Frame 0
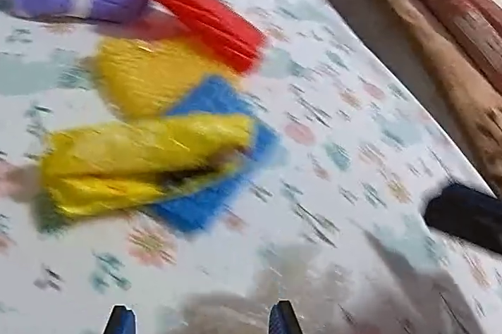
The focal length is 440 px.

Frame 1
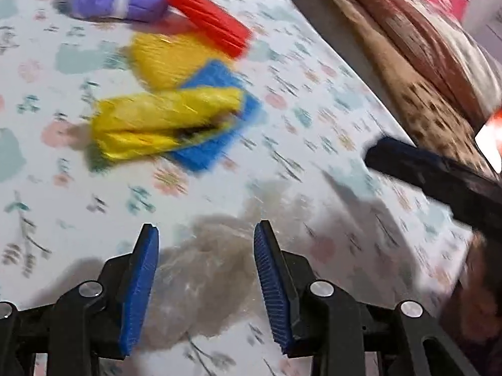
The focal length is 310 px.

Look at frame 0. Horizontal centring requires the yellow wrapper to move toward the right.
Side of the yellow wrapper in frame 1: left.
